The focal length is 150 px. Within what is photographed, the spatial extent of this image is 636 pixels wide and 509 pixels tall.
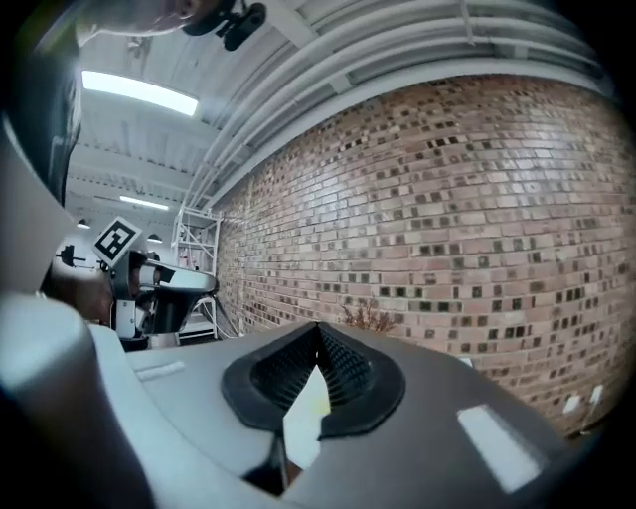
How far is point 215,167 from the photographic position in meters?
1.766

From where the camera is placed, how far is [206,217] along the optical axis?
1.919m

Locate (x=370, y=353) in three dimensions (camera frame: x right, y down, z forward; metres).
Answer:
(0.026, 0.052, 0.064)

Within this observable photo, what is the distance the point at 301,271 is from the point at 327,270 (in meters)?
0.204

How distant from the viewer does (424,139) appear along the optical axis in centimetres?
59.5

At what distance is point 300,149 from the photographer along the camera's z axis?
3.818ft

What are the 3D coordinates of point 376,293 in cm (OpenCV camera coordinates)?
(27.6, 21.7, 68.3)

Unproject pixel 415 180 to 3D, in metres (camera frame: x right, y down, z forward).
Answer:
(0.471, -0.332, 0.622)

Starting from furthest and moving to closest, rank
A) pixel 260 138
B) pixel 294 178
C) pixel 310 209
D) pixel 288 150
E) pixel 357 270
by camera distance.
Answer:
pixel 260 138 → pixel 288 150 → pixel 294 178 → pixel 310 209 → pixel 357 270

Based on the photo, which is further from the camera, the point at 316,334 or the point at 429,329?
the point at 429,329

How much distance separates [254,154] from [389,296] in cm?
214.0

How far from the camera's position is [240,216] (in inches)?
65.47

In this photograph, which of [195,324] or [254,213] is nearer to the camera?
[254,213]

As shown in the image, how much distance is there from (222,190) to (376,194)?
106.76 inches

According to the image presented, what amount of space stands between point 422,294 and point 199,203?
4535 millimetres

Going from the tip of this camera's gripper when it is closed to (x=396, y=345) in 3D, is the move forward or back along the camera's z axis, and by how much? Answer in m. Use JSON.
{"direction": "back", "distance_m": 0.035}

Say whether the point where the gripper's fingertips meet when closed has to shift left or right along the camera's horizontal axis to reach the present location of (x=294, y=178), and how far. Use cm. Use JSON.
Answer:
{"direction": "left", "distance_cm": 19.0}

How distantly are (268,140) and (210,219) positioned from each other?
1444 mm

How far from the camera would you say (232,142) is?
1364 mm

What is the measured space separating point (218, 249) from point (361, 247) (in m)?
2.191

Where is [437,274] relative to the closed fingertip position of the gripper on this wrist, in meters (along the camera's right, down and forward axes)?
(0.507, 0.057, 0.426)

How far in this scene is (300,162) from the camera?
1.136m

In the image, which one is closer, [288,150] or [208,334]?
[288,150]

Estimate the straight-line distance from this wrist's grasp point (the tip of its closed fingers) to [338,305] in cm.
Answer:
74.3

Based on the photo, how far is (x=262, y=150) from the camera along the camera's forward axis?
1582 millimetres

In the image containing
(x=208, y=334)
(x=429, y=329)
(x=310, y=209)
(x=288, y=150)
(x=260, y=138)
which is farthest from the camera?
(x=208, y=334)

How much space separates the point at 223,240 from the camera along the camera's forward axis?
1951 mm
